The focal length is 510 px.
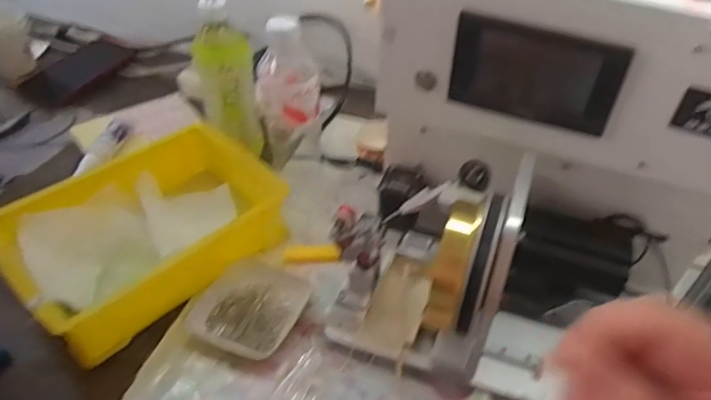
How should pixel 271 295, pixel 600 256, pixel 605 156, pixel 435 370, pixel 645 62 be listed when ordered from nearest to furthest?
1. pixel 645 62
2. pixel 605 156
3. pixel 600 256
4. pixel 435 370
5. pixel 271 295

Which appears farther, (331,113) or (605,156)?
(331,113)

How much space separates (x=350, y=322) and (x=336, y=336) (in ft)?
0.07

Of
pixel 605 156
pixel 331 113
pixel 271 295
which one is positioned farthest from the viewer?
pixel 331 113

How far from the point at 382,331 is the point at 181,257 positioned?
0.685 feet

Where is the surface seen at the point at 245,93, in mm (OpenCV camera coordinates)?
(-129, -132, 650)

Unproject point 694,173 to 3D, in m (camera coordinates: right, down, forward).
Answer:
(0.286, -0.022, 0.393)

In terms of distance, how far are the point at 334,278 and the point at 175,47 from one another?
1.756 feet

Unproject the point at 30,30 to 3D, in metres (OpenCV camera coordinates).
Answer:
(-0.472, -0.254, 0.832)

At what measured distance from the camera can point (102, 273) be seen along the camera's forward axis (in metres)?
0.66

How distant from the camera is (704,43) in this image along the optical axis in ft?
1.07

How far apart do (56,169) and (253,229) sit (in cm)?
29.4

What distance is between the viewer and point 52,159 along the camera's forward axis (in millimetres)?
716

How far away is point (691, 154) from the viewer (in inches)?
15.12

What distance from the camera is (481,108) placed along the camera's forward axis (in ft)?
1.43

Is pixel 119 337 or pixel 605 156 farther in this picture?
pixel 119 337

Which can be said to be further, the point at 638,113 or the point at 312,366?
the point at 312,366

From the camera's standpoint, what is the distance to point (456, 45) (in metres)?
0.41

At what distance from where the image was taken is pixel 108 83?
838 millimetres

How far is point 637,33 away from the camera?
0.35 metres

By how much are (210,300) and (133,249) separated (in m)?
0.18

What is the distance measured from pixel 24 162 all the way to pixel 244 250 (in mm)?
338

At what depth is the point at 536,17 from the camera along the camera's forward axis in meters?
0.38
